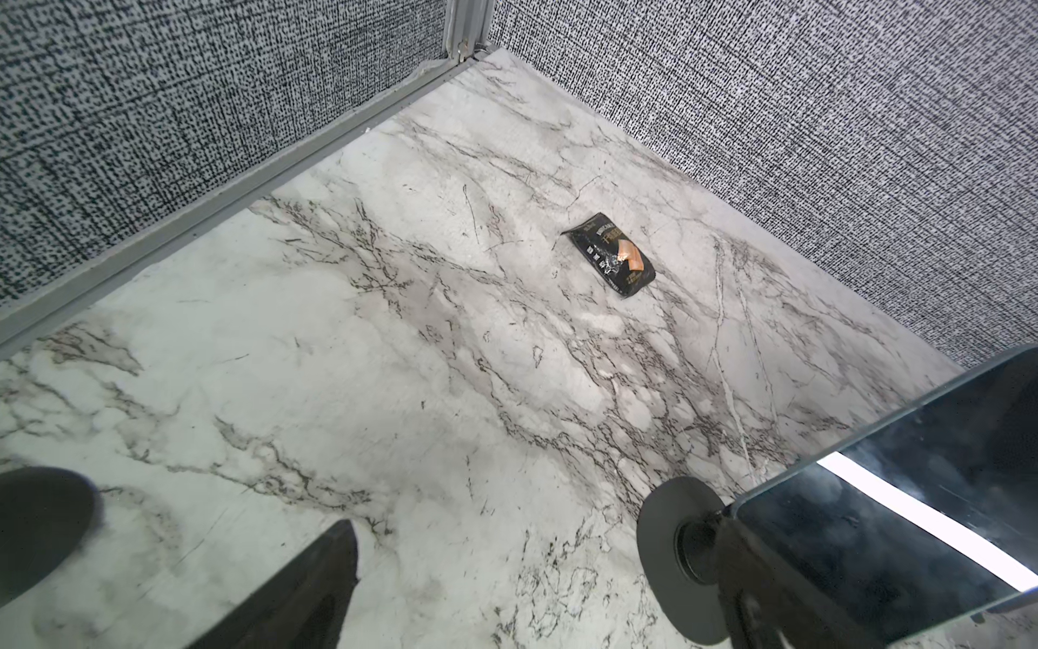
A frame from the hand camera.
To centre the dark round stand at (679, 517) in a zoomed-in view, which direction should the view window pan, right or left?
right
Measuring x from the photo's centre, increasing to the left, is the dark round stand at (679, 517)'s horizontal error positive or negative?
negative
